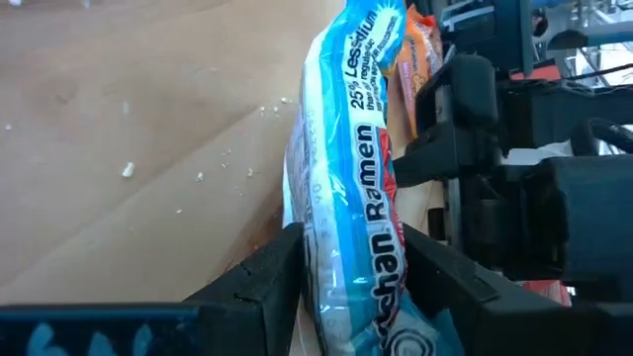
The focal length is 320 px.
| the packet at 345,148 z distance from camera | 7.9 centimetres |
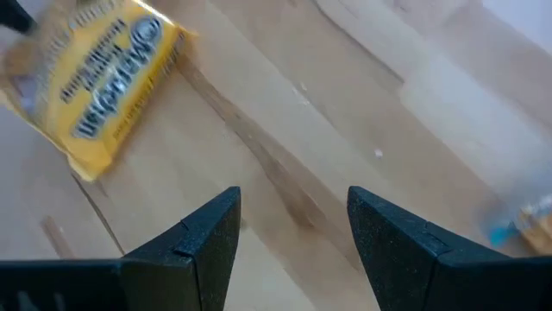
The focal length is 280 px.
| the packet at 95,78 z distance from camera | 19.4 centimetres |
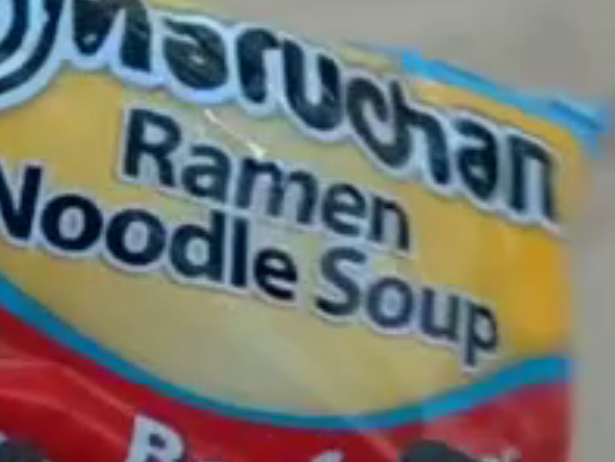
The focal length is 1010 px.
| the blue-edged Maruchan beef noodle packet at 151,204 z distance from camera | 11.0 centimetres |
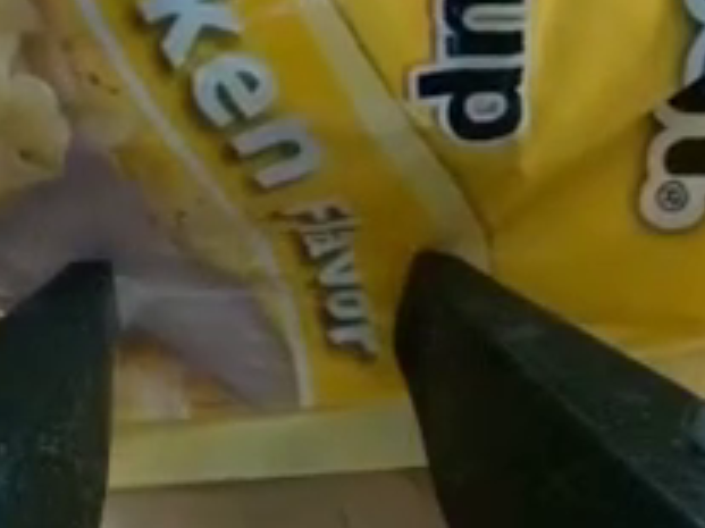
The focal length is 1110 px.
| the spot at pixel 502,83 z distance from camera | 8.7 centimetres |
